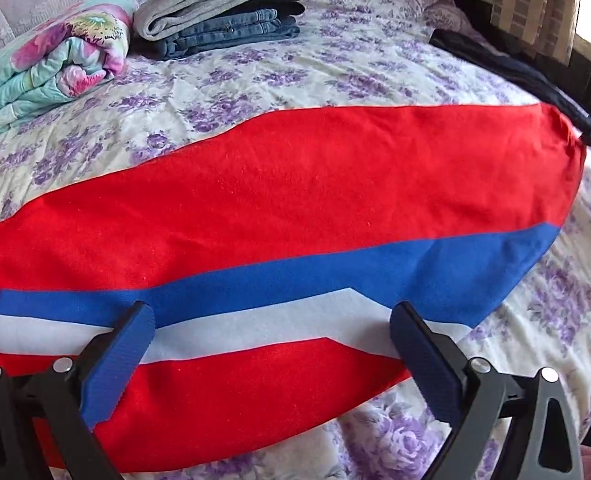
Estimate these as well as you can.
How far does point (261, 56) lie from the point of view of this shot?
12.9 inches
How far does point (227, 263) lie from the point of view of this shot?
4.9 inches
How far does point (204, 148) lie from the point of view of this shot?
6.1 inches
